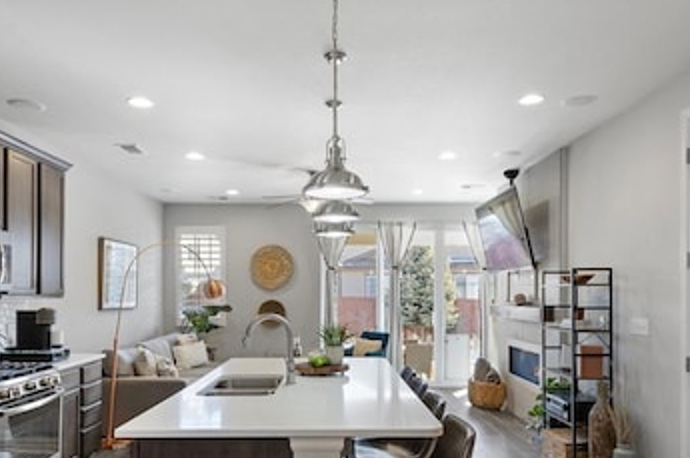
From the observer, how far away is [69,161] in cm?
574

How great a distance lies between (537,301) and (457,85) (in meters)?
3.22

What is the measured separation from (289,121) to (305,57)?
4.02ft

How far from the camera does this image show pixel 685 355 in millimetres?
3693

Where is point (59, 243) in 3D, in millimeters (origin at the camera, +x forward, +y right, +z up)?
(5026, -2409, -132)

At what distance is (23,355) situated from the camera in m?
4.22

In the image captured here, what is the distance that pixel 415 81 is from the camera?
386cm

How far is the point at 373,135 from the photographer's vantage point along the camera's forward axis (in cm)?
508

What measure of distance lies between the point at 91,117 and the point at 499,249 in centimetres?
457

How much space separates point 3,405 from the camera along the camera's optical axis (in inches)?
125

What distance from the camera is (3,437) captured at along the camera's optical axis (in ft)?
10.3

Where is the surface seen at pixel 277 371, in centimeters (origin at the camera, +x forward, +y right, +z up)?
(370, -43, -90)

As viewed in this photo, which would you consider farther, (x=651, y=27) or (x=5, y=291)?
(x=5, y=291)

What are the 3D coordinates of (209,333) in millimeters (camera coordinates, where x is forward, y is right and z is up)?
(8147, -1878, -1451)

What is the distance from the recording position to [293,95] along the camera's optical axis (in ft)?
13.3

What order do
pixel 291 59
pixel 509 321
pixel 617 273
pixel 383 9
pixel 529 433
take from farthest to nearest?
pixel 509 321
pixel 529 433
pixel 617 273
pixel 291 59
pixel 383 9

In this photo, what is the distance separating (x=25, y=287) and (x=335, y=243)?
4546 millimetres

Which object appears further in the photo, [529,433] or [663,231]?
[529,433]

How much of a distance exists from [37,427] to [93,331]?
251cm

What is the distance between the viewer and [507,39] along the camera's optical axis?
3267 millimetres

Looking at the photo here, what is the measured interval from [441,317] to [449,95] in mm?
4897

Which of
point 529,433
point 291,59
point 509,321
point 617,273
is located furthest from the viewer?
point 509,321

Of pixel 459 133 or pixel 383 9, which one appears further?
pixel 459 133
